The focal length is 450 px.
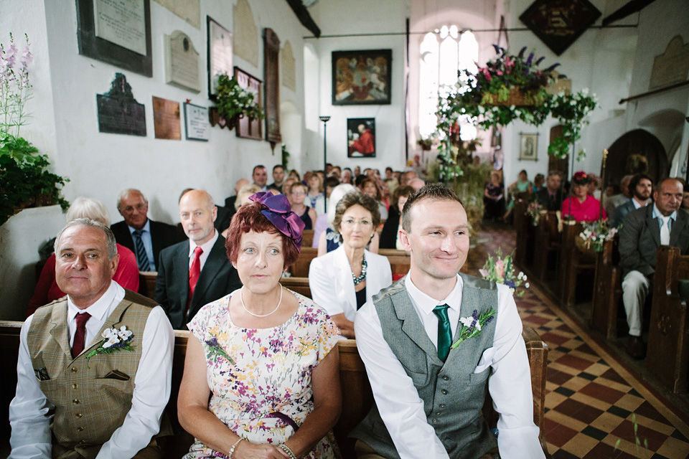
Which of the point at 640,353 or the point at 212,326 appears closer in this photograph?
the point at 212,326

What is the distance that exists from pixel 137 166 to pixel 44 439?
3180mm

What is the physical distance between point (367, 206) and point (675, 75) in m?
9.19

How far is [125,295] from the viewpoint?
184cm

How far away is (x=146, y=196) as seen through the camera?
464 centimetres

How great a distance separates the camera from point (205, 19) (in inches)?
231

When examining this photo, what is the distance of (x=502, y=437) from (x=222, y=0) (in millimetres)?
6737

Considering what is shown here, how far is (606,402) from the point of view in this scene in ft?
10.2

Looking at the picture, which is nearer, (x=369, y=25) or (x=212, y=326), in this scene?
(x=212, y=326)

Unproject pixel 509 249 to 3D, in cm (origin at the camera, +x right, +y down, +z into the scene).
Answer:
(329, 41, 893)

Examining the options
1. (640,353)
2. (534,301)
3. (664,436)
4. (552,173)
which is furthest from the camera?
(552,173)

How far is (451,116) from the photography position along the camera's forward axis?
5.99m

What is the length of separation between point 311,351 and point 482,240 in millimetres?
8949

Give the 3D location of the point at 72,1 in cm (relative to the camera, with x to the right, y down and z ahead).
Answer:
(-213, -179, 350)

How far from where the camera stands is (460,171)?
6.30 m

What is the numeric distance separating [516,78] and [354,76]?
8.86m

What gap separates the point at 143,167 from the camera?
4570 mm

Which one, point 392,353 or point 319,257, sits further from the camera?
point 319,257

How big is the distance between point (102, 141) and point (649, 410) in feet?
15.4

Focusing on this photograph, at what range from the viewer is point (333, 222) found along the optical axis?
3.29 metres

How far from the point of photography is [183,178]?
546 cm

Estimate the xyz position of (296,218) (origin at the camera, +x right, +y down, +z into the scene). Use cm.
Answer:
(-20, -5, 184)

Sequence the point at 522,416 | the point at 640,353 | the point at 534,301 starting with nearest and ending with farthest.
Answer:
the point at 522,416
the point at 640,353
the point at 534,301
